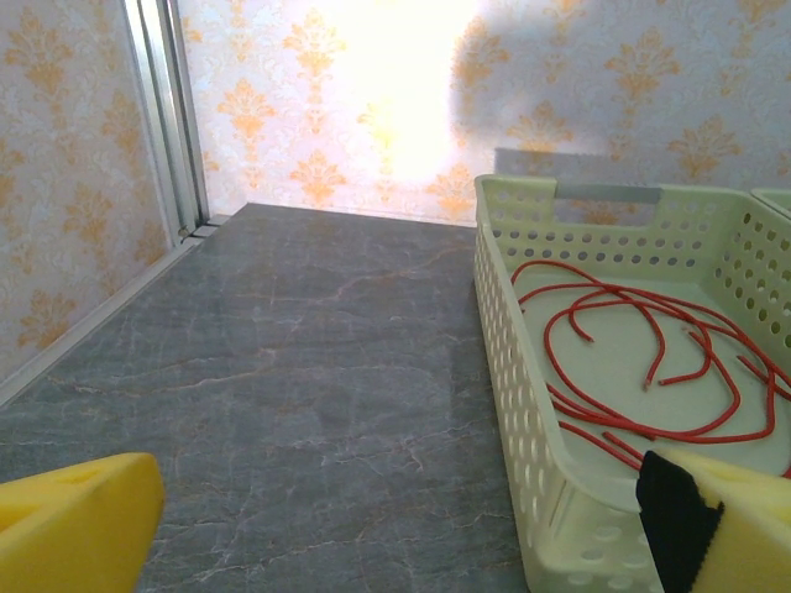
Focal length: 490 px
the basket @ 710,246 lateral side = Right.
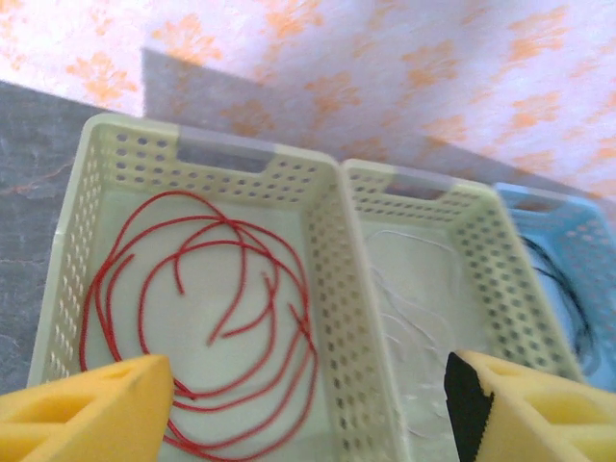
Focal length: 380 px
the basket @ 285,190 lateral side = Left.
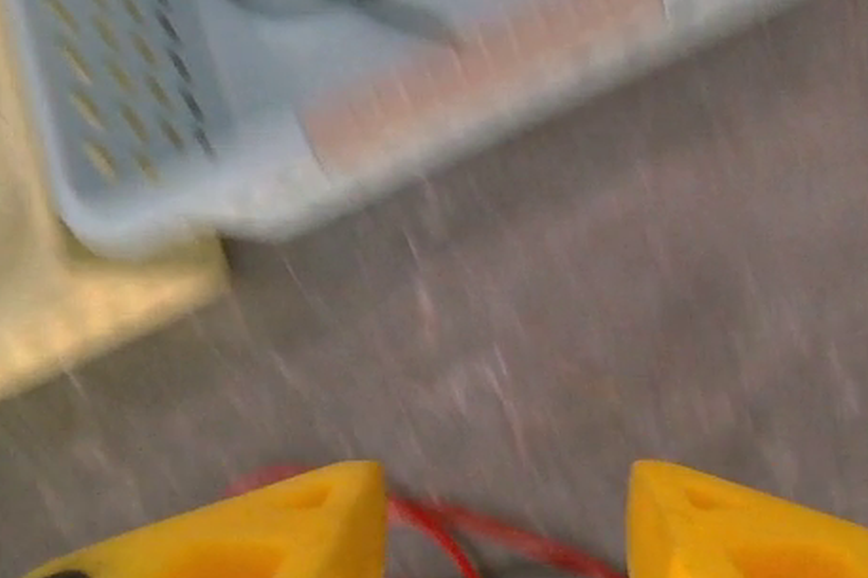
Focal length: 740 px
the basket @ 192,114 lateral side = Left.
